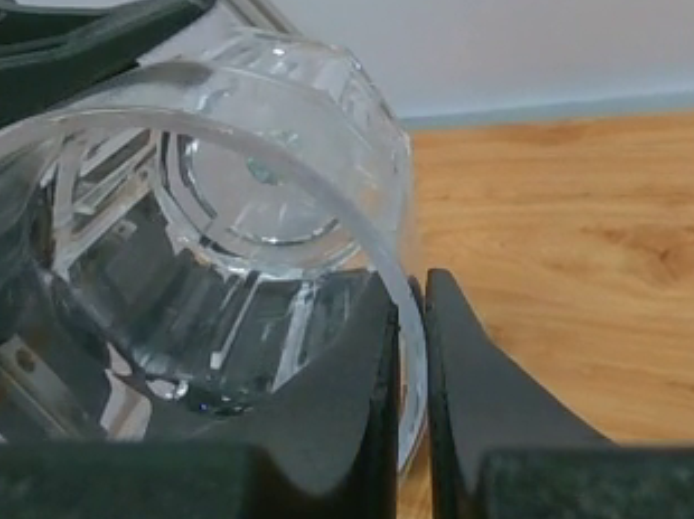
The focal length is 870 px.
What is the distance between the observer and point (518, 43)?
823mm

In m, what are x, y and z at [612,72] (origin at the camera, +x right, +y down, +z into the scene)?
(0.252, -0.177, 0.793)

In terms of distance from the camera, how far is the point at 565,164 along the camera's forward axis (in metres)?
0.803

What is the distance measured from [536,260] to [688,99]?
202 millimetres

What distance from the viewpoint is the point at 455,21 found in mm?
841

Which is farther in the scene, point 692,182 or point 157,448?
point 692,182

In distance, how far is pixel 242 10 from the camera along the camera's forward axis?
96.2 cm

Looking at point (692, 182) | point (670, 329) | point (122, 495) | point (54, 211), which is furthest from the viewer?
point (692, 182)

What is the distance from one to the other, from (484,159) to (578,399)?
31.6cm

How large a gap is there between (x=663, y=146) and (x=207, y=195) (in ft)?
2.051

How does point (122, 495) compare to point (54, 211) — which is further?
point (54, 211)

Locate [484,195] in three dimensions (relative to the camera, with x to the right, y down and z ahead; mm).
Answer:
(138, -64, 855)

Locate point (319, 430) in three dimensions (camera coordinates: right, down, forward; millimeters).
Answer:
(-2, 16, 85)

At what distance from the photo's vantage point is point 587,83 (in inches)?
32.49

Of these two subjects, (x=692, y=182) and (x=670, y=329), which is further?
(x=692, y=182)

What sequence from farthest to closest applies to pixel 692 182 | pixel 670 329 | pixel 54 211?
pixel 692 182
pixel 670 329
pixel 54 211

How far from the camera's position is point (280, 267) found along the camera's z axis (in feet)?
0.661

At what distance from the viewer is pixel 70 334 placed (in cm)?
19.6

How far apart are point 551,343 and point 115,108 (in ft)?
1.945

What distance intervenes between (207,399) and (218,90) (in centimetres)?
7.4

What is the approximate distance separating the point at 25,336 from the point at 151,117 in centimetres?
6.7

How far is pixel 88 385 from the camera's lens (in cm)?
19.6

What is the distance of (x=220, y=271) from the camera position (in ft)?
0.669
